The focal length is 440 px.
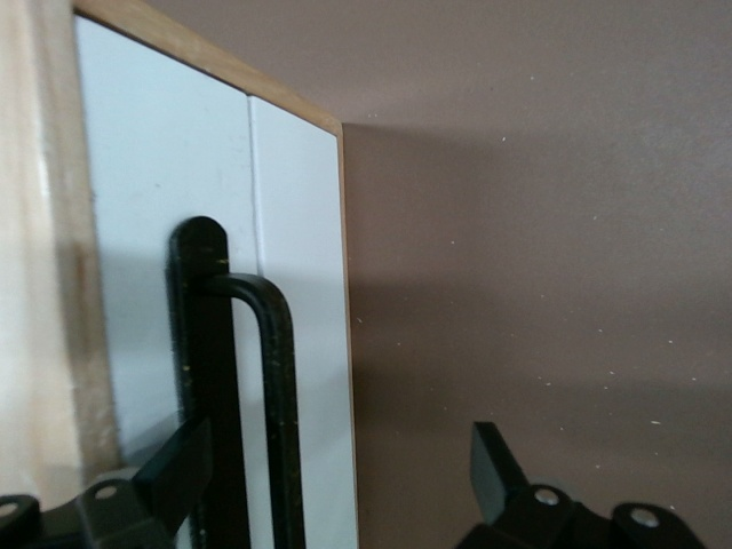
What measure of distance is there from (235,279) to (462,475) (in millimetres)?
227

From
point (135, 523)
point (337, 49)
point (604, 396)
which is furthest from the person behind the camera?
point (337, 49)

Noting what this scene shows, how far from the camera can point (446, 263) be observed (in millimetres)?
287

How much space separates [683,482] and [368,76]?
1.032 ft

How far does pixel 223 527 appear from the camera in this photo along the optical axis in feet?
0.533

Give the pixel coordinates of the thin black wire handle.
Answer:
(275, 389)

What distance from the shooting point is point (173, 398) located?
147mm

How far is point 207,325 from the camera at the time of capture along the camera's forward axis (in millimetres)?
155

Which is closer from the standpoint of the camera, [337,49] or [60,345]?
[60,345]

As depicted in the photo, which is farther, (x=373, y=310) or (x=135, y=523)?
(x=373, y=310)

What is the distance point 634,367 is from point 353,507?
20.6 cm

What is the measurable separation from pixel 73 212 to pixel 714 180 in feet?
0.962

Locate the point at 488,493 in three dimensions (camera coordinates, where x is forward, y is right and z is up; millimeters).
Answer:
(127, 35, -62)

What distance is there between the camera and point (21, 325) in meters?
0.115

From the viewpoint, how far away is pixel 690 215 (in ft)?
0.797

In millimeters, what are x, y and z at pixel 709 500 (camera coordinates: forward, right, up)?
(255, 197, -128)

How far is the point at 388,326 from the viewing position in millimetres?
304

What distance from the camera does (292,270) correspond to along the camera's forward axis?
224 mm
